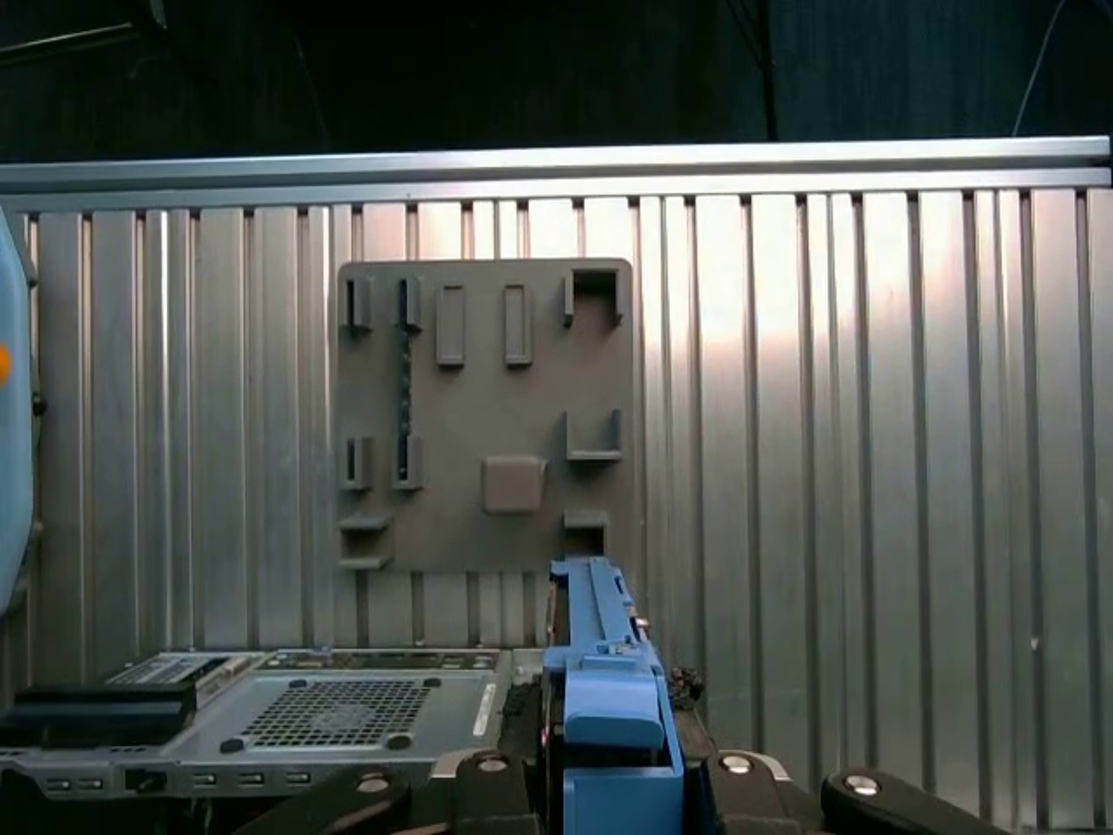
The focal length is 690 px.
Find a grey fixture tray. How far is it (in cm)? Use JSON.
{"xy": [489, 373], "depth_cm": 47.6}
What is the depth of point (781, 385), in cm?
48.5
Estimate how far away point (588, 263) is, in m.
0.464
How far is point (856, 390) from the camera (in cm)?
48.3
